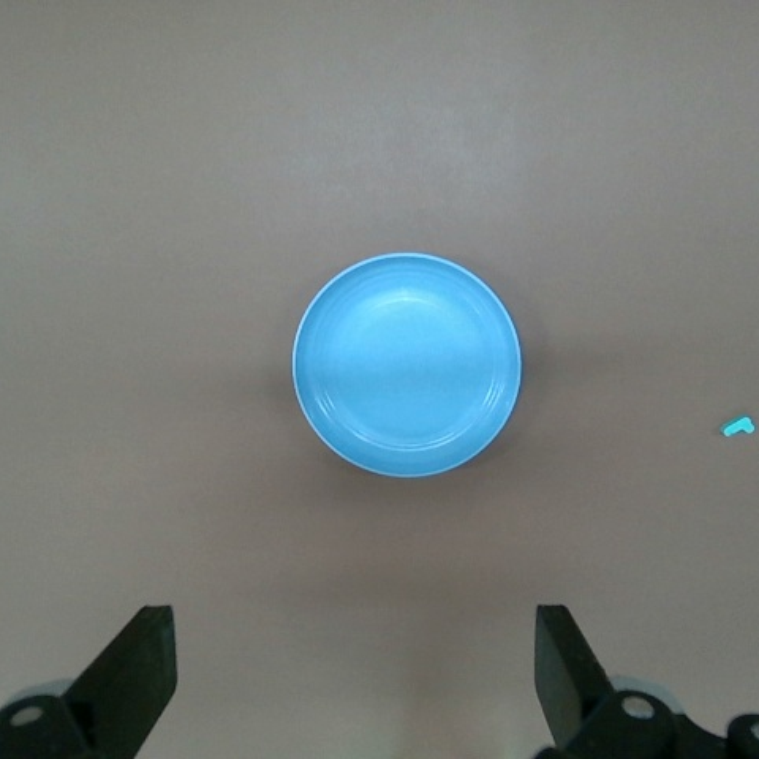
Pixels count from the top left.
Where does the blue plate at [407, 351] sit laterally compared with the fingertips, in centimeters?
Right 2.0 cm
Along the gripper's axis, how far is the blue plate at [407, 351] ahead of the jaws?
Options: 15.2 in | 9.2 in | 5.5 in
15.2 in
